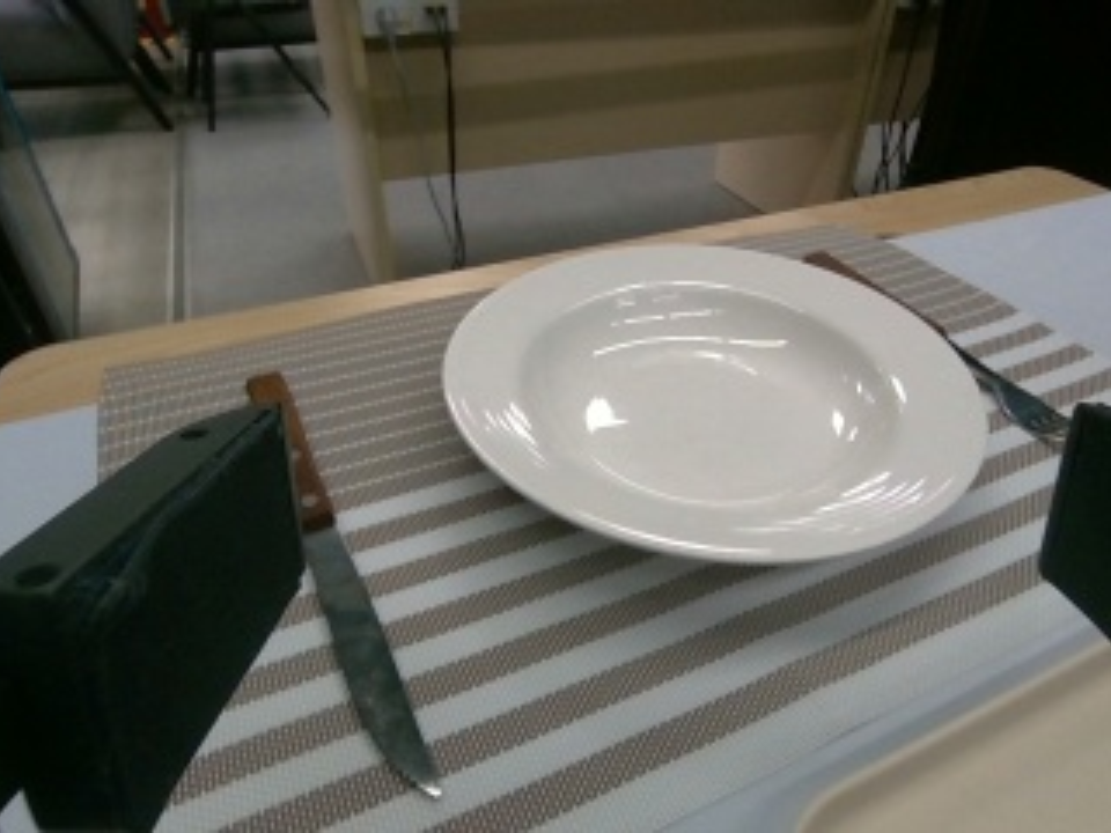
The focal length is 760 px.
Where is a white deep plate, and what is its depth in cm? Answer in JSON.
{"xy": [713, 393], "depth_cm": 34.0}
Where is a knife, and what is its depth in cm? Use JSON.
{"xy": [348, 616], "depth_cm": 24.4}
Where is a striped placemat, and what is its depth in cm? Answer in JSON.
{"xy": [602, 661], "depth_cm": 23.6}
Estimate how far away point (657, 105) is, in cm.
165.4
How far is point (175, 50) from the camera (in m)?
3.181
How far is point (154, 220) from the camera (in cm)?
217.7
